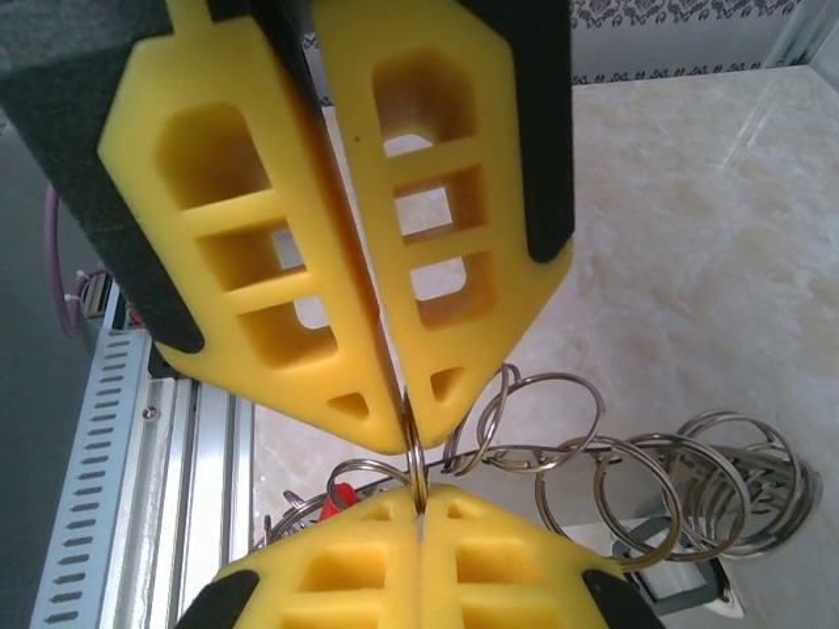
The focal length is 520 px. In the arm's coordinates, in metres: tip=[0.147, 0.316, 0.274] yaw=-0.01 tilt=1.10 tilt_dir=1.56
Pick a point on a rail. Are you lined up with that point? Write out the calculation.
Rail: at (131, 472)
Going straight down, the gripper lands at: (423, 514)
Error right in the image ≈ -0.202 m
Error up in the image ≈ 0.104 m
Image right, in the arm's axes = (cos(yaw), sin(yaw)) = (cos(-0.01), sin(-0.01)) = (1.000, -0.010)
Image up, in the arm's axes = (-sin(yaw), cos(yaw)) = (0.010, 1.000)
Move = error right · image right + error up · image up = -0.202 · (1.000, -0.010) + 0.104 · (0.010, 1.000) = (-0.201, 0.106) m
New position = tip + move = (0.147, 0.316) + (-0.201, 0.106) = (-0.054, 0.422) m
Distance to move = √((-0.201)² + 0.106²) = 0.227 m
Lined up (within 0.02 m)? 0.227 ≥ 0.02, so no
